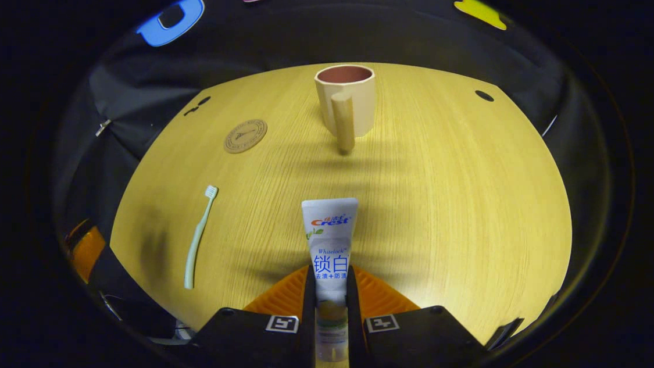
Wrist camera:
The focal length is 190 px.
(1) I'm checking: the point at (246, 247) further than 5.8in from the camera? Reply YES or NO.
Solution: YES
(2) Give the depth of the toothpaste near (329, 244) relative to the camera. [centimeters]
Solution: approximately 12.8cm
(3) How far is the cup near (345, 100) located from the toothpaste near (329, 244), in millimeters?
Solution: approximately 151mm
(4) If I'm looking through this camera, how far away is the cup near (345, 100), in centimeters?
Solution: approximately 17.0cm
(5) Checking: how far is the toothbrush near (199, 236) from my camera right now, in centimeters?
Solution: approximately 21.6cm
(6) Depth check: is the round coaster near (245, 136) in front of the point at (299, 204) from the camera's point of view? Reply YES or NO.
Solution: NO
